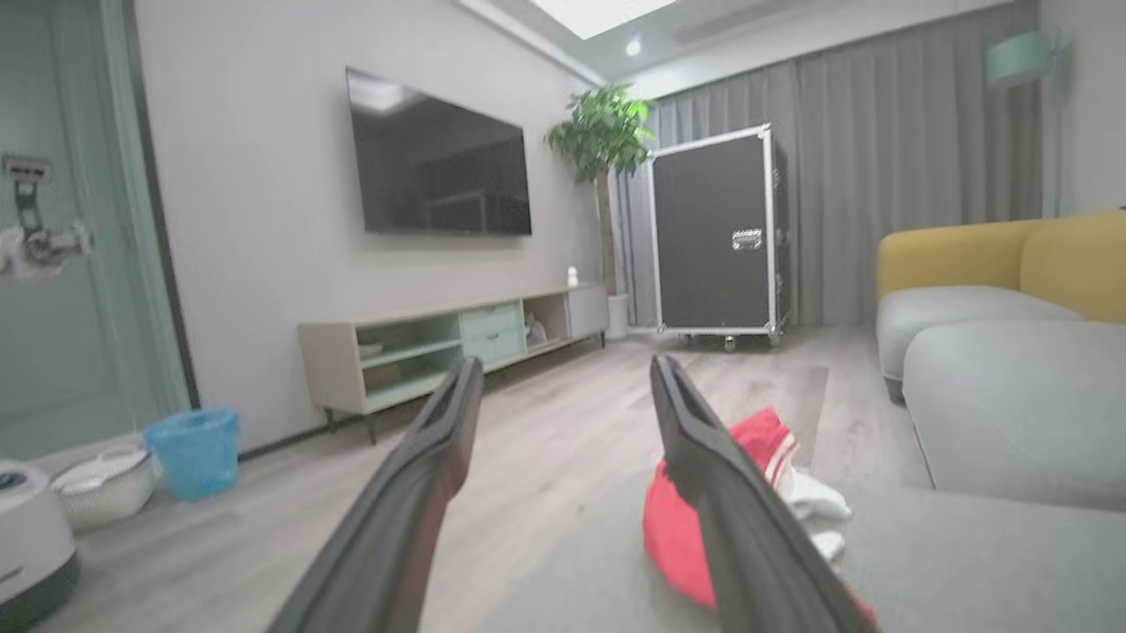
- As seen in the photo, which lies farther from the camera: the dark television or the potted plant? Use a full sentence.
- For the dark television versus the potted plant, the deeper object is the potted plant.
- Does the dark television have a width larger than 100 cm? Return a boolean.
- false
